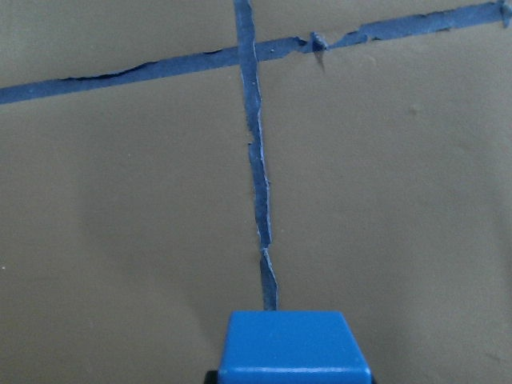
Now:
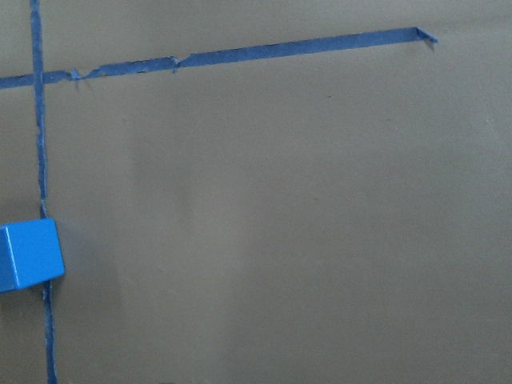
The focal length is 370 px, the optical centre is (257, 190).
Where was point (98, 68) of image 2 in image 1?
[358, 29]
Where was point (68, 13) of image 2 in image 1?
out of view
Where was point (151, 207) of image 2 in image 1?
[470, 253]
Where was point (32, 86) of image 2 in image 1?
[237, 67]
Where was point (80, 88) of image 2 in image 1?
[326, 63]
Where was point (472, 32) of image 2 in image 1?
out of view
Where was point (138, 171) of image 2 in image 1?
[442, 194]
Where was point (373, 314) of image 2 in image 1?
out of view
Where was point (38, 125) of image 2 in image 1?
[252, 128]
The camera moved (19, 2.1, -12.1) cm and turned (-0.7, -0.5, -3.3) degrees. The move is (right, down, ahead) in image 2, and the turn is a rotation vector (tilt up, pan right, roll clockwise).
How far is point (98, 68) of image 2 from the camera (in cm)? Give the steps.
In image 1: (358, 29)
Lens distortion: small
Without the rotation = (358, 29) rotated by (0.7, 0.5, 3.3) degrees = (371, 29)
Parallax in x = 371 - 98 = 273 px
Pixels from centre = 371 - 257 = 114 px
Depth = (focal length · move right - pixels from centre · move ahead) / parallax = (370 · 19 - 114 · (-12.1)) / 273 = (7030 - (-1379.4)) / 273 = 8409.4 / 273 = 30.8 cm
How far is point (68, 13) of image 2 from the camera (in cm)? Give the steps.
In image 1: out of view, so can't triangulate
Depth by eye ≈ 31.0 cm
